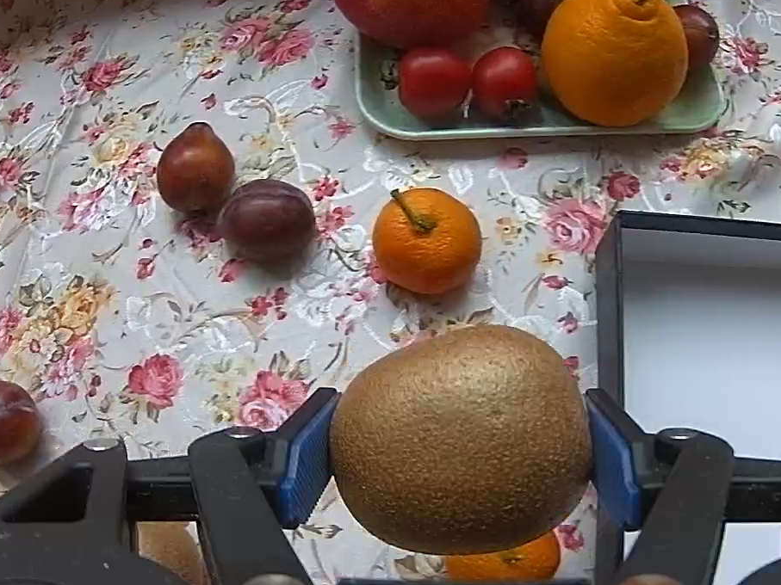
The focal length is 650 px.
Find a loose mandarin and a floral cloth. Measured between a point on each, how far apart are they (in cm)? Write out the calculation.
Loose mandarin: pixel (426, 240), depth ≈ 24.4 cm
Floral cloth: pixel (28, 36), depth ≈ 31.6 cm
Gap in the image plane ≈ 28.7 cm
Depth gap = 31.6 − 24.4 = 7.2 cm
Distance = √(gap in the image plane² + depth gap²) = √(28.7² + 7.2²) = 29.6 cm
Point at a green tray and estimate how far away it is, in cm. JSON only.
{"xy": [545, 126], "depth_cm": 29.2}
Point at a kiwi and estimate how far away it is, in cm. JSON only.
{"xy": [459, 436], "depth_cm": 11.4}
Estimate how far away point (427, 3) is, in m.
0.266
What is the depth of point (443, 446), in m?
0.113
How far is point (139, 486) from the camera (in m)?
0.088
